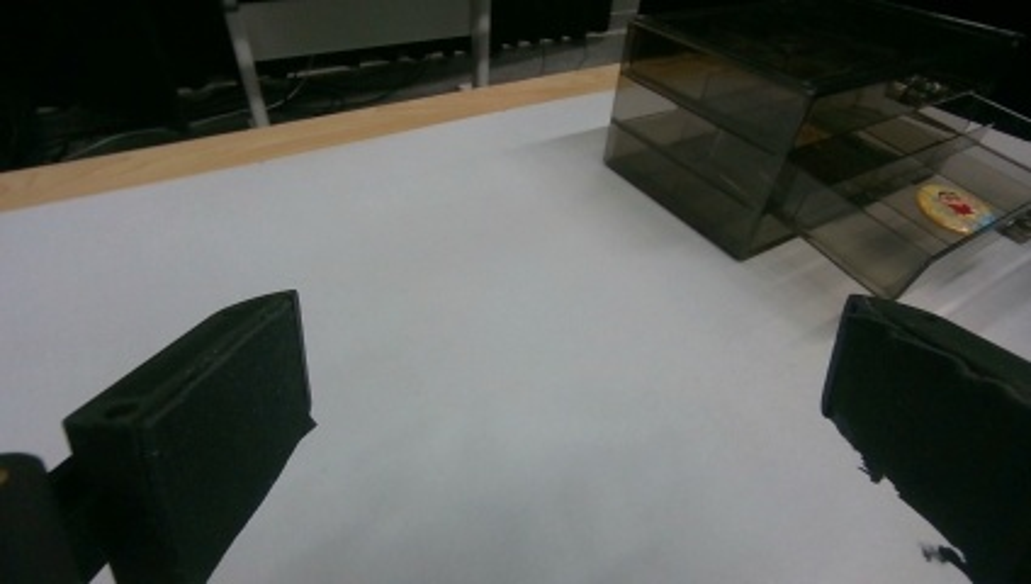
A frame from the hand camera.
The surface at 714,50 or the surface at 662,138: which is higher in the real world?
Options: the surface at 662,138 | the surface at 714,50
the surface at 714,50
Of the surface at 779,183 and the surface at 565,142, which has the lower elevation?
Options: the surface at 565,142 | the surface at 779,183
the surface at 565,142
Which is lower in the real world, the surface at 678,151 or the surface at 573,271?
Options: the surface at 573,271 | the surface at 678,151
the surface at 573,271
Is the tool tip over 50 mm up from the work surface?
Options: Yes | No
Yes
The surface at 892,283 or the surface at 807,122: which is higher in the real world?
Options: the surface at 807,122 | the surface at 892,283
the surface at 807,122
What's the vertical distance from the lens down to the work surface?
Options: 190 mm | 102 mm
190 mm
